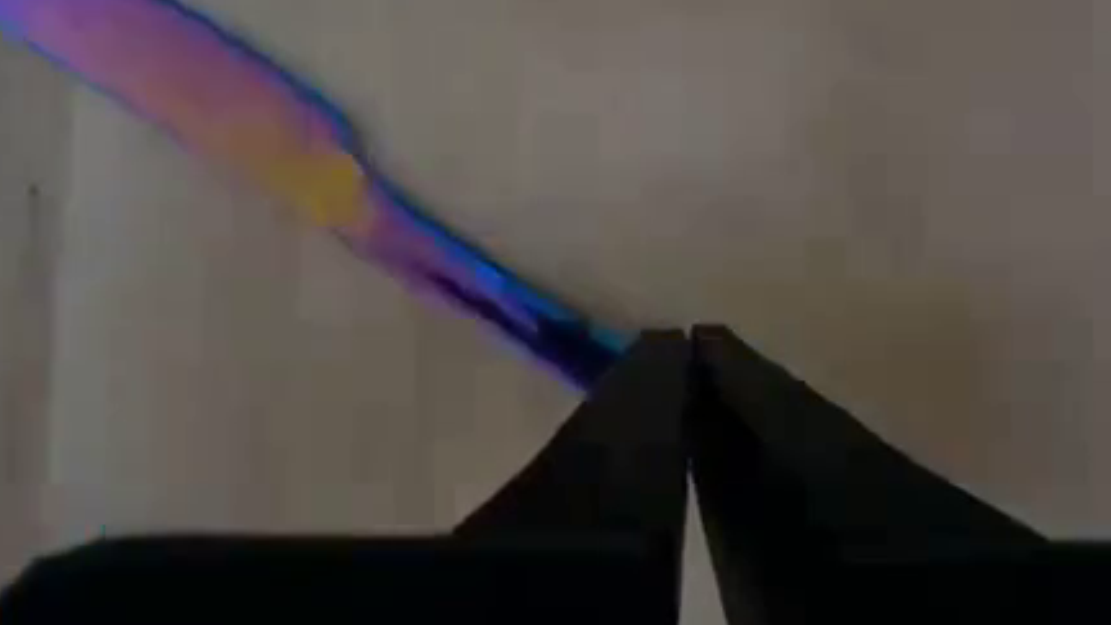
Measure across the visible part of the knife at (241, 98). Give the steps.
Physical size ≈ 2.0 cm
Opposite edges: (208, 152), (269, 54)
Size in pixels = √((269 - 208)² + (152 - 54)²) = 115 px
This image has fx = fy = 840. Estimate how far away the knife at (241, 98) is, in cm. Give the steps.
Depth = focal length · physical size / size in pixels = 840 · 2.0 / 115 = 14.6 cm
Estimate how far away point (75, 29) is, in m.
0.149
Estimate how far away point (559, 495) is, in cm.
6.3
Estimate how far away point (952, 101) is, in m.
0.141
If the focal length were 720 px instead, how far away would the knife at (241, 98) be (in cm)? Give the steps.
Depth = focal length · physical size / size in pixels = 720 · 2.0 / 115 = 12.5 cm
